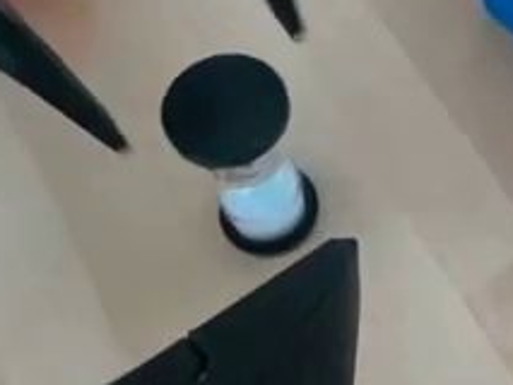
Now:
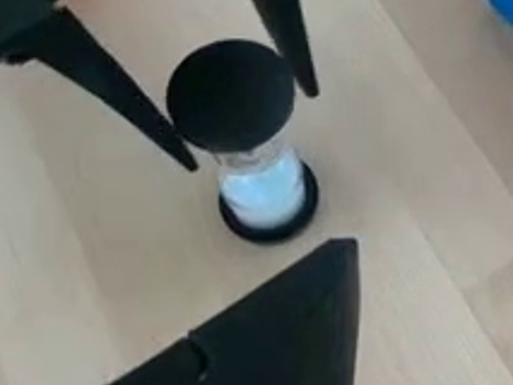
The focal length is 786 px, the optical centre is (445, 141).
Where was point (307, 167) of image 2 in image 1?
[305, 178]
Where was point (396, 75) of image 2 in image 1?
[393, 82]
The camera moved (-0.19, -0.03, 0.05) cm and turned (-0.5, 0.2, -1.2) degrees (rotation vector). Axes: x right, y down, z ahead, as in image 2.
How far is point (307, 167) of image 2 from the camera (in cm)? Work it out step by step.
In image 1: (305, 178)
Lens distortion: small
Without the rotation = (305, 178) rotated by (0.5, -0.2, 1.2) degrees = (302, 168)
Shift in x = 302 - 307 = -5 px, too small to triangulate
Depth ≈ 37.6 cm
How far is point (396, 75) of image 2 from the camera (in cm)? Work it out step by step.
In image 1: (393, 82)
Lens distortion: small
Without the rotation = (393, 82) rotated by (0.5, -0.2, 1.2) degrees = (392, 74)
Shift in x = 392 - 396 = -4 px, too small to triangulate
Depth ≈ 40.7 cm
